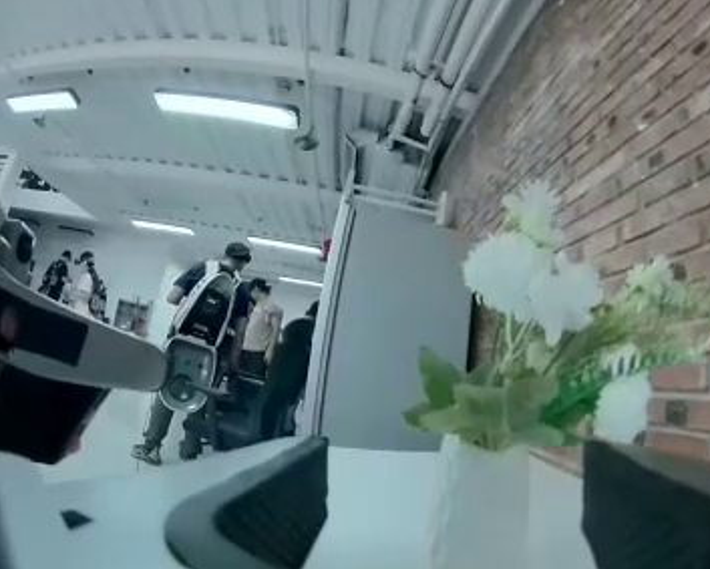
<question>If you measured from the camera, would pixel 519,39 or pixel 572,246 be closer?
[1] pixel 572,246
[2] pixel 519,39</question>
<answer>1</answer>
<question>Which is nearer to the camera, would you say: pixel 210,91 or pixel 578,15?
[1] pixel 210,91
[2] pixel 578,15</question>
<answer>2</answer>
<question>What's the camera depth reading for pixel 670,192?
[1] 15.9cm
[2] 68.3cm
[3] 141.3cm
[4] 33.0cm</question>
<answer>4</answer>
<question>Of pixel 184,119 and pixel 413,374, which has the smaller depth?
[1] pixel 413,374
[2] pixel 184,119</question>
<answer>1</answer>
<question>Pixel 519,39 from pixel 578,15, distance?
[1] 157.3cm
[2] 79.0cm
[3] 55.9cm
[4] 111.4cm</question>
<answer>3</answer>
